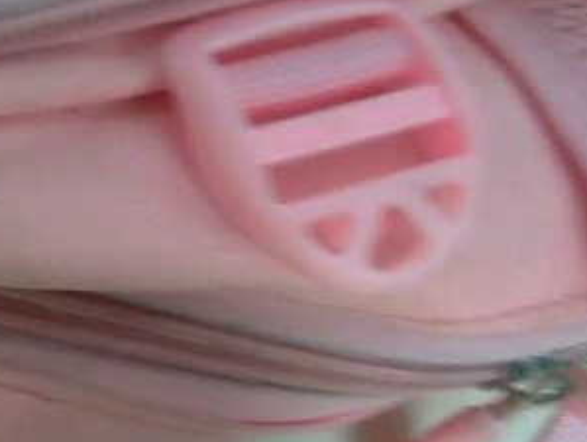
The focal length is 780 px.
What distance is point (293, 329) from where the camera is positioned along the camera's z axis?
0.321 feet

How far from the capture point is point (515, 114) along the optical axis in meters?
0.11

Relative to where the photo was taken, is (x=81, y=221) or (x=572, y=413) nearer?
(x=81, y=221)

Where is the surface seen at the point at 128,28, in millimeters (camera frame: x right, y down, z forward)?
(-18, -21, 85)

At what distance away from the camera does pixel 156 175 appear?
89mm

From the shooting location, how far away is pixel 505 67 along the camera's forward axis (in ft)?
0.36

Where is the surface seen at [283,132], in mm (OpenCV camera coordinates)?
(-1, -10, 88)

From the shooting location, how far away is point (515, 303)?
106 mm

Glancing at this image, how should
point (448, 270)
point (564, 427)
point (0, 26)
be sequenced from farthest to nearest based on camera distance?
1. point (564, 427)
2. point (448, 270)
3. point (0, 26)

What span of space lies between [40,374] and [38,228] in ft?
0.08

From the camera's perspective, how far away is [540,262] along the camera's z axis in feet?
0.35

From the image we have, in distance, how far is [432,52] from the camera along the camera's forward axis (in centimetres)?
9.7

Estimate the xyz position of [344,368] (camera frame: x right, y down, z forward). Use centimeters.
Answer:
(0.6, 1.9, 10.1)

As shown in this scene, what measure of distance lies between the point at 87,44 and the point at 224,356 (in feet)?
0.14

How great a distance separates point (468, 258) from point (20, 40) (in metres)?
0.06

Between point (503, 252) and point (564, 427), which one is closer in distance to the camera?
point (503, 252)

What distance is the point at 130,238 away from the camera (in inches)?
3.40

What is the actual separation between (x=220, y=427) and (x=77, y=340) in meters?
0.02

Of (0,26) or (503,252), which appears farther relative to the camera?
(503,252)

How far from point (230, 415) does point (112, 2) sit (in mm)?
54

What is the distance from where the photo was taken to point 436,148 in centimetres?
9.6

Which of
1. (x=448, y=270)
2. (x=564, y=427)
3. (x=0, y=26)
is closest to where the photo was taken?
(x=0, y=26)

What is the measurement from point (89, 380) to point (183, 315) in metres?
0.02
